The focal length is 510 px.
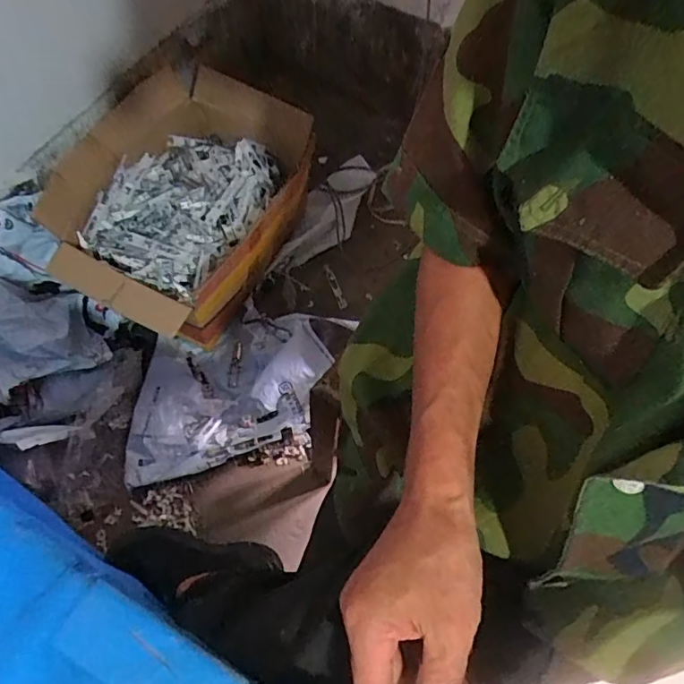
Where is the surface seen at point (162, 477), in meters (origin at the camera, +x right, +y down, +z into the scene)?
(-0.327, 0.247, 0.921)

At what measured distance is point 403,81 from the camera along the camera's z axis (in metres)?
1.27

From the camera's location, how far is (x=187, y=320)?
0.90m

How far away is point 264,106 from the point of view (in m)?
1.04

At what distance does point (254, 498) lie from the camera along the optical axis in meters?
0.96

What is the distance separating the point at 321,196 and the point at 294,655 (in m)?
1.00

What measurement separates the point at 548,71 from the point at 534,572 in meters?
0.30

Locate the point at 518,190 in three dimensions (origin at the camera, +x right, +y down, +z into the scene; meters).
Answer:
(0.096, -0.082, 0.274)

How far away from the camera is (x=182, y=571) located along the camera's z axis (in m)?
0.75

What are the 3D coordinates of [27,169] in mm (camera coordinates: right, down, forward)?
(-574, -314, 922)

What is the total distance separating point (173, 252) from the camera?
3.075ft

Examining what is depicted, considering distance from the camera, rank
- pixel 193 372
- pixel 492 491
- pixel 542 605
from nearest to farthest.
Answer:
pixel 542 605 → pixel 492 491 → pixel 193 372

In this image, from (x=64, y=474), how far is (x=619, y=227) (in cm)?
96.8

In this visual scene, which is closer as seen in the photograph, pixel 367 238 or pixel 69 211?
pixel 69 211

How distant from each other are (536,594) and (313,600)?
0.16m

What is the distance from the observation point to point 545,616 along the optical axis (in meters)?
0.34

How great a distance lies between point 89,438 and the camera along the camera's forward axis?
0.93 meters

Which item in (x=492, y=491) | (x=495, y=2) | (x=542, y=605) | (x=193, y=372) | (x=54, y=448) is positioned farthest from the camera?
(x=193, y=372)

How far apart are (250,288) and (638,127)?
36.14 inches

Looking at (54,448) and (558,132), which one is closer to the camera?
(558,132)

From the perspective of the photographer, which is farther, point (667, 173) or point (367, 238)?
point (367, 238)

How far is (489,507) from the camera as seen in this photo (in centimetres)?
37.1

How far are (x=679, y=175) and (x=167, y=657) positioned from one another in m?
0.37
